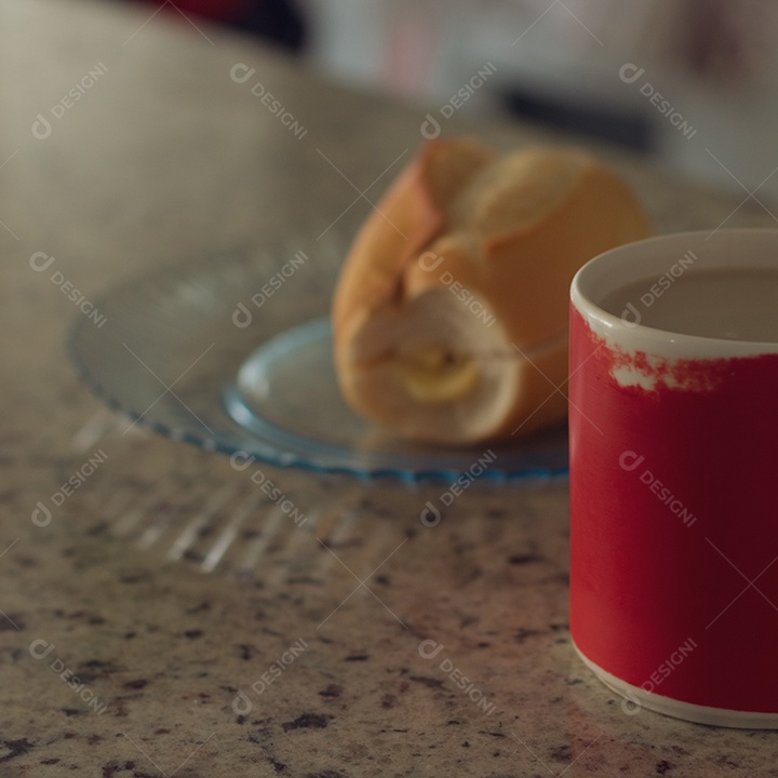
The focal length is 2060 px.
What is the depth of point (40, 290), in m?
0.706
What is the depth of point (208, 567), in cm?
52.2
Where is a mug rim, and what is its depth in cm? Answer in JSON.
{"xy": [752, 238], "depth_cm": 47.5}
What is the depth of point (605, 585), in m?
0.456
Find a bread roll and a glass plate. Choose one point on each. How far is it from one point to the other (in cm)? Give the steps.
Bread roll: pixel (473, 290), depth ≈ 56.0 cm
Glass plate: pixel (262, 372), depth ≈ 60.9 cm
Offset across the image ≈ 6.8 cm
Depth offset = 60.9 − 56.0 = 4.9 cm
Distance = √(offset across the image² + depth offset²) = √(6.8² + 4.9²) = 8.4 cm
